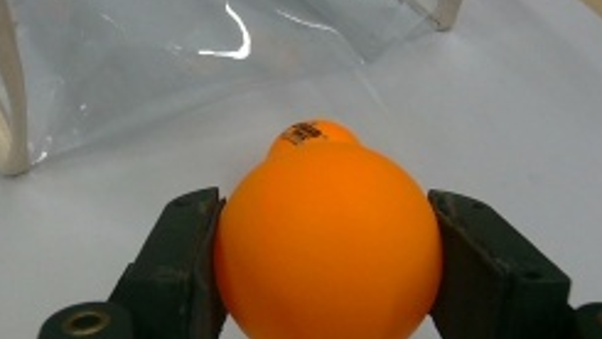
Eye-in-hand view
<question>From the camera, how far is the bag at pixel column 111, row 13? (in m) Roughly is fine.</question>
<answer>The z-distance from the camera to the bag at pixel column 111, row 13 is 0.26 metres.</answer>
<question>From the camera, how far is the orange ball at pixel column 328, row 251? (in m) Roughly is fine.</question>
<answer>The z-distance from the camera to the orange ball at pixel column 328, row 251 is 0.07 metres.</answer>
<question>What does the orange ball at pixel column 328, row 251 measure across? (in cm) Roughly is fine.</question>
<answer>To grasp the orange ball at pixel column 328, row 251, the gripper must open about 3 centimetres.</answer>
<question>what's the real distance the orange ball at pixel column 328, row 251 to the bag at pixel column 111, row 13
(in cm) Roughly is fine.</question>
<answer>The distance from the orange ball at pixel column 328, row 251 to the bag at pixel column 111, row 13 is 23 centimetres.</answer>
